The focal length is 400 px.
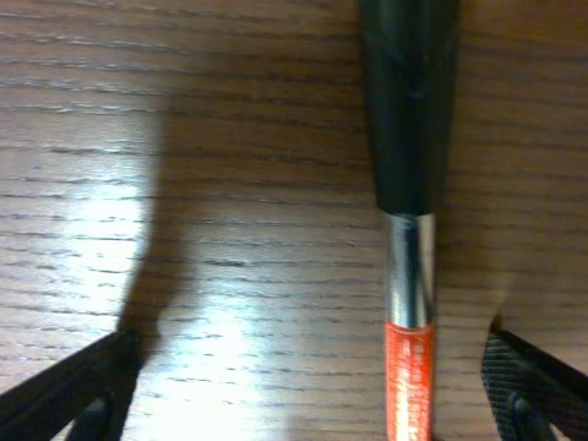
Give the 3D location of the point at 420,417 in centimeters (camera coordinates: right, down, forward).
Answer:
(3.1, 4.9, 9.7)

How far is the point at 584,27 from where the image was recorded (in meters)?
0.067

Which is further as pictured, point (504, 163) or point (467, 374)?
point (467, 374)

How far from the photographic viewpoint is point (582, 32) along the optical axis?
0.220 ft

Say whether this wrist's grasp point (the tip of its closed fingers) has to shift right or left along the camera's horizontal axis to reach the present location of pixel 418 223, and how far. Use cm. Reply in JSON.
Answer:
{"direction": "right", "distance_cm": 2.1}

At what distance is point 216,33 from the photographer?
0.070m

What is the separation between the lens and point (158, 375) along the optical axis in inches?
3.97

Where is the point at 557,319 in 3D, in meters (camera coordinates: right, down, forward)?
(0.062, 0.023, 0.090)

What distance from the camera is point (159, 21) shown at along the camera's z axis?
0.228 feet

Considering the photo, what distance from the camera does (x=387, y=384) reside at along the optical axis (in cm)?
9.7

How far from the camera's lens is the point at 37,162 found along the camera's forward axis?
0.080 m

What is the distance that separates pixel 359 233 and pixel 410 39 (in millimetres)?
39

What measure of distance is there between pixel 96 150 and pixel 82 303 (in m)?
0.037

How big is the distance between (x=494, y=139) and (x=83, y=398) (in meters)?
0.092

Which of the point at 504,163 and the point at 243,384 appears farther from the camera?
the point at 243,384

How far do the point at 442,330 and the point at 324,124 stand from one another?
0.056 metres

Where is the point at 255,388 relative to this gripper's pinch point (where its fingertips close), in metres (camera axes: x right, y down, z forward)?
(-0.013, 0.008, 0.007)

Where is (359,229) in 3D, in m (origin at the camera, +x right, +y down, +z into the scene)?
(0.014, 0.002, 0.083)

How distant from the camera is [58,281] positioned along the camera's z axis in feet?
0.299

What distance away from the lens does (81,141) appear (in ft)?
0.257

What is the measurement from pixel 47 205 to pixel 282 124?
52 mm

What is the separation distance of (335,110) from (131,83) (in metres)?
0.038

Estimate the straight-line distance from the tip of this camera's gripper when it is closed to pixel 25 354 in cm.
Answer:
6.9
